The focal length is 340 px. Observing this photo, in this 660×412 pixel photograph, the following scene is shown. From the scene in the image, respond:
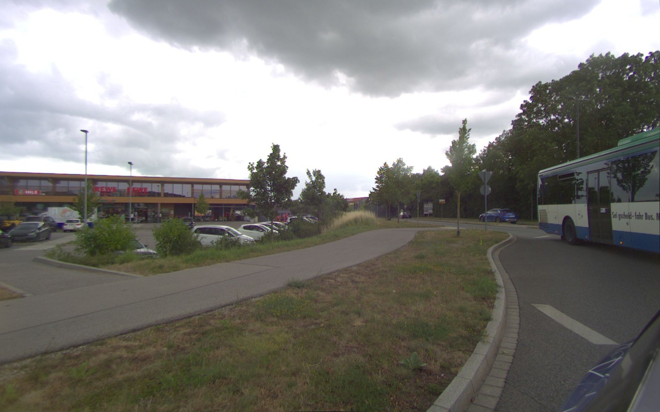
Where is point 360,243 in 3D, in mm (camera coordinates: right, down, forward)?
(1293, 1488, 12611)

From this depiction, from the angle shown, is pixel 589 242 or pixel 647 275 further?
pixel 589 242

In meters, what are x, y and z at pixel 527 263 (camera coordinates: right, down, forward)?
(4.95, 1.46, 8.36)

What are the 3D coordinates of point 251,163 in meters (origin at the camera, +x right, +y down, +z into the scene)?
(-4.44, -2.22, 20.34)

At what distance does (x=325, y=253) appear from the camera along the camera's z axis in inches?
395

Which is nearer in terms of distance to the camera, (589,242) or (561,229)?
(589,242)

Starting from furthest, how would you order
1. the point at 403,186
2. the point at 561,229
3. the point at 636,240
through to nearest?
the point at 403,186 → the point at 561,229 → the point at 636,240

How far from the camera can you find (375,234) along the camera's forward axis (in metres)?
17.3

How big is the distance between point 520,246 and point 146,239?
13.2 metres

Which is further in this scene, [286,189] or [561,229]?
[286,189]

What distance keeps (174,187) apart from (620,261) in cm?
8014

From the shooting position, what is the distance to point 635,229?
8776 mm

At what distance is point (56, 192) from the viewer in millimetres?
59496

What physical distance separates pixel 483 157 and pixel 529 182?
16804mm

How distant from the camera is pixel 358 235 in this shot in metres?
16.6

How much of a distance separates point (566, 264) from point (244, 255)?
27.4 feet

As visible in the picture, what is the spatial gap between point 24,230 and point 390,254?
29979 mm

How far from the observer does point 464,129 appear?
15.9 metres

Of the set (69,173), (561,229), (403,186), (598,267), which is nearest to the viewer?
(598,267)

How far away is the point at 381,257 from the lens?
29.2 feet

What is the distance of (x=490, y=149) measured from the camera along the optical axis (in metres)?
56.6

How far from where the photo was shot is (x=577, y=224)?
12.0 meters

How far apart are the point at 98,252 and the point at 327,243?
7441 mm
